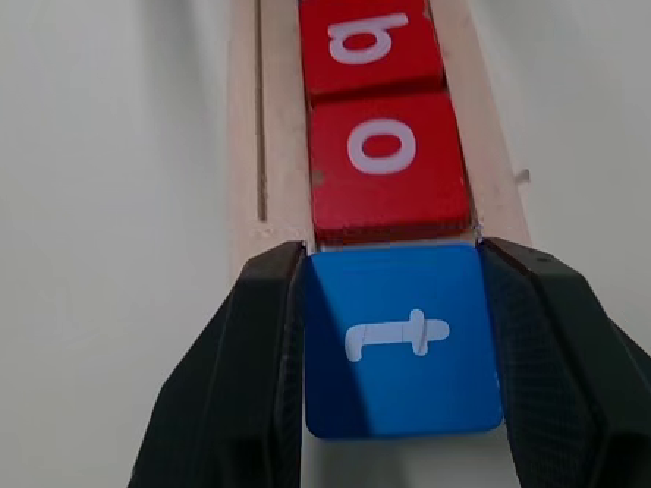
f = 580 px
Question: Estimate the distance from the camera to the spot at pixel <513, 365>.
Answer: 8.3 cm from the camera.

Question: Measure the straight-line distance from the spot at pixel <219, 330> to the spot at pixel <377, 343>.
Answer: Estimated: 2.9 cm.

Question: closer one? the spot at pixel <450, 156> / the spot at pixel <512, 90>
Answer: It's the spot at pixel <450, 156>.

Question: Tell me: the spot at pixel <483, 200> or the spot at pixel <219, 330>, which is nearer the camera?
Answer: The spot at pixel <219, 330>.

Question: Of the spot at pixel <571, 53> and the spot at pixel <377, 343>, which lies nearer to the camera?
Answer: The spot at pixel <377, 343> is in front.

Question: Next, the distance between the spot at pixel <450, 156> and the spot at pixel <513, 365>.
Answer: 4.4 cm

